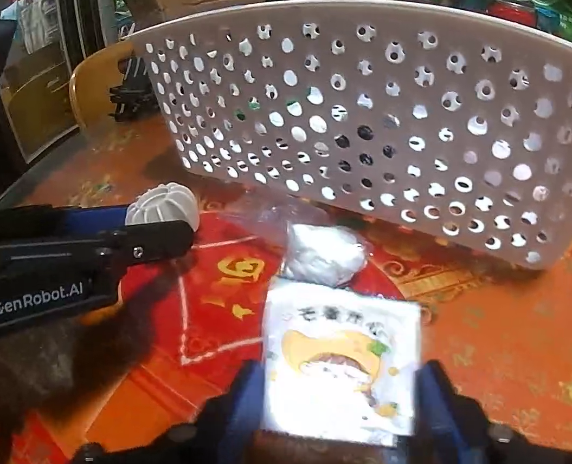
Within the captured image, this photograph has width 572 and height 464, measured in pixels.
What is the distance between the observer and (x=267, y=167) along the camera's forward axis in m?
0.19

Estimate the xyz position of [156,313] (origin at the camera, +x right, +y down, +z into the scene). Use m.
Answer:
(-0.071, 0.041, 0.166)

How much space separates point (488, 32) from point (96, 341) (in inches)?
8.84

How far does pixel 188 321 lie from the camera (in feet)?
0.53

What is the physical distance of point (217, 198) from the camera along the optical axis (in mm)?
236

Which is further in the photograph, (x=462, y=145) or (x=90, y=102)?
(x=90, y=102)

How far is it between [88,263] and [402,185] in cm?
13.7

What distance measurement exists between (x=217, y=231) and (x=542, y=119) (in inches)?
7.27

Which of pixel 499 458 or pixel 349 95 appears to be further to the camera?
pixel 349 95

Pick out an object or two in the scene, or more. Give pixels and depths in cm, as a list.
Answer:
- snack packet [342, 365]: 11.8 cm

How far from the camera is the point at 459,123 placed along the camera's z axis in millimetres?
114

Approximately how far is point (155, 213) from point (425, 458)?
17.4 centimetres

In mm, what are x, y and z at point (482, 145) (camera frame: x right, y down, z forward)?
(77, -38, 115)

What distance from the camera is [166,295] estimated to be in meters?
0.17

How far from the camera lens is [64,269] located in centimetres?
9.4

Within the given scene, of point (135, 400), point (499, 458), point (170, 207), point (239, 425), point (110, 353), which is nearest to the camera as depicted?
point (499, 458)

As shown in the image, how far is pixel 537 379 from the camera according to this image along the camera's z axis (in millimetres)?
107

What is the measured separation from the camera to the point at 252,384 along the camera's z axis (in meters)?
0.10
